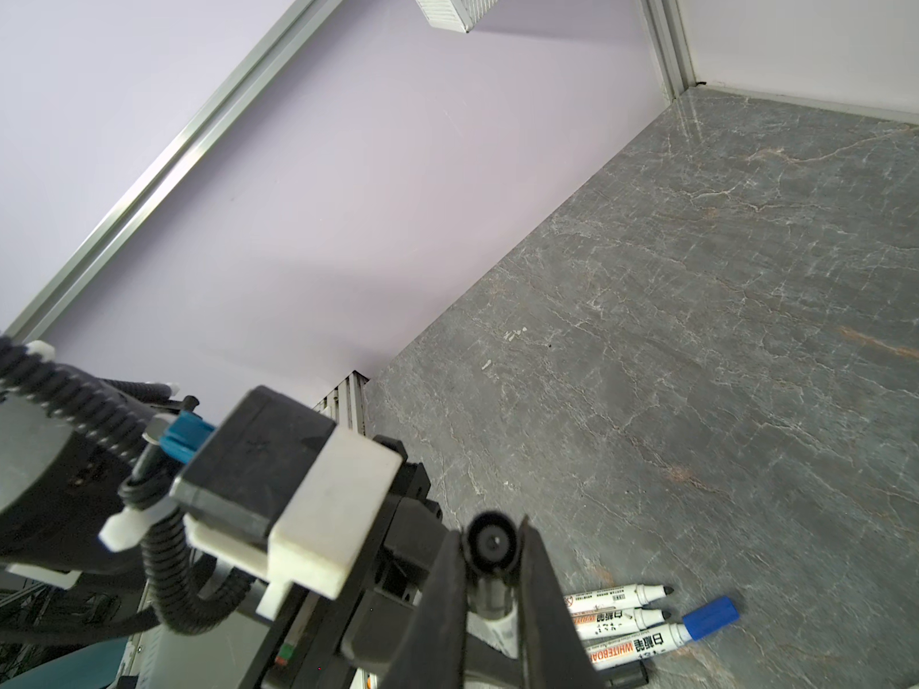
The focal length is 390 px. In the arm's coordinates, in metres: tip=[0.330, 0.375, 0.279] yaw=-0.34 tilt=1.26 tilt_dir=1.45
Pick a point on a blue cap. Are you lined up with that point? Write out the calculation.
Blue cap: at (709, 618)
Going straight down, the gripper lands at: (707, 639)
Error right in the image ~ 0.006 m
Error up in the image ~ 0.011 m
Image right, in the arm's axes = (cos(yaw), sin(yaw)) = (cos(-0.34), sin(-0.34)) = (0.943, -0.333)
Image up, in the arm's axes = (-sin(yaw), cos(yaw)) = (0.333, 0.943)
Move = error right * image right + error up * image up = 0.006 * (0.943, -0.333) + 0.011 * (0.333, 0.943) = (0.009, 0.008) m
Target = tip + move = (0.330, 0.375) + (0.009, 0.008) = (0.339, 0.383) m
Distance to move = sqrt(0.009**2 + 0.008**2) = 0.012 m
Lined up (within 0.02 m)? 0.012 < 0.02, so yes
